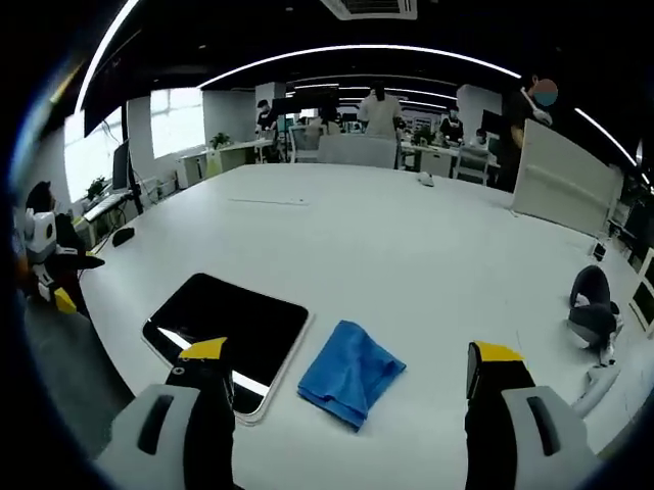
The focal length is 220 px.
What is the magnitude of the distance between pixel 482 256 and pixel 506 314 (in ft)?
0.551

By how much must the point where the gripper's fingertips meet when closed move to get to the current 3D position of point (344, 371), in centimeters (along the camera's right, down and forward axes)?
(-0.5, 6.2, 5.4)

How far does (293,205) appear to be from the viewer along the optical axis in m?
0.591

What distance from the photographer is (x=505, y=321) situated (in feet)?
0.790

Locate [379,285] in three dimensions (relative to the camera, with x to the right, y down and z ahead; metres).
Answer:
(0.062, 0.056, 0.319)

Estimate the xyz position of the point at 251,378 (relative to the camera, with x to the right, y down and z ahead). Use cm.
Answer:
(-9.1, 13.6, 18.1)

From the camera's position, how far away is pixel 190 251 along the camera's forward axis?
1.270 feet

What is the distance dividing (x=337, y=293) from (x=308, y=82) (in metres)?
6.782

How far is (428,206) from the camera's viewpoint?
622 millimetres

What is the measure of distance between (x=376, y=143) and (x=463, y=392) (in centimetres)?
121.2

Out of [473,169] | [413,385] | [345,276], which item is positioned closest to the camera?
[413,385]

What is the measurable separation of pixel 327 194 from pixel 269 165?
68.3 cm

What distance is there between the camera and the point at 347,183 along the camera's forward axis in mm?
804

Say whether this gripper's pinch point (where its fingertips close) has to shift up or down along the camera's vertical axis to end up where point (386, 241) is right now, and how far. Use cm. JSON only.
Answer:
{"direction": "up", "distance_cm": 6.9}

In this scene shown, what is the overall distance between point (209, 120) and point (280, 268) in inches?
237.87

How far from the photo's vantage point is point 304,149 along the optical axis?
7.225ft

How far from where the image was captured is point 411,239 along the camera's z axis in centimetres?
44.2

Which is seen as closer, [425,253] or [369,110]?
[425,253]

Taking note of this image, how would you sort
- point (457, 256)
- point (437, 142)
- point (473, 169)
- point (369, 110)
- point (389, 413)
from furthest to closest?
point (437, 142)
point (473, 169)
point (369, 110)
point (457, 256)
point (389, 413)

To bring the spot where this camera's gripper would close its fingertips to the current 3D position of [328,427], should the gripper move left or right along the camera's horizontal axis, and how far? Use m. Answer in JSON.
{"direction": "left", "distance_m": 0.021}

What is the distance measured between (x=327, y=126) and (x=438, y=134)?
212.4cm

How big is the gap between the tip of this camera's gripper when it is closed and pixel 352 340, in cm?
9.5

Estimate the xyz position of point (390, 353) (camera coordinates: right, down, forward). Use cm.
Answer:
(5.9, 12.0, 21.8)

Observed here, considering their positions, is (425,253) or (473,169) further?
(473,169)

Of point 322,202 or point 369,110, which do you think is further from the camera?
point 369,110

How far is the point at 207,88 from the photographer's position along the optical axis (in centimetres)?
373.5

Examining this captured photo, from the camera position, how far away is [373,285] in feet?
1.045
